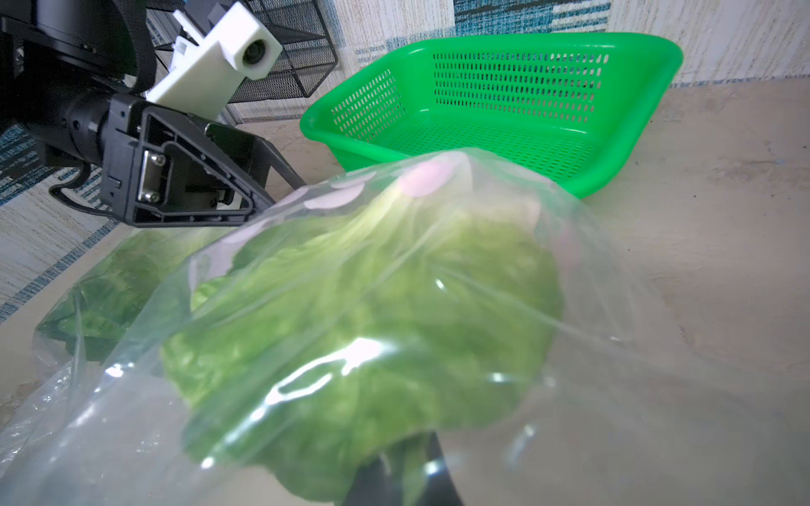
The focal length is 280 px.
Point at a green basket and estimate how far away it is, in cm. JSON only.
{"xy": [552, 100], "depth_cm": 38.4}
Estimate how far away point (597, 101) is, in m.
0.348
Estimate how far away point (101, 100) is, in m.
0.195
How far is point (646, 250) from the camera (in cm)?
25.5
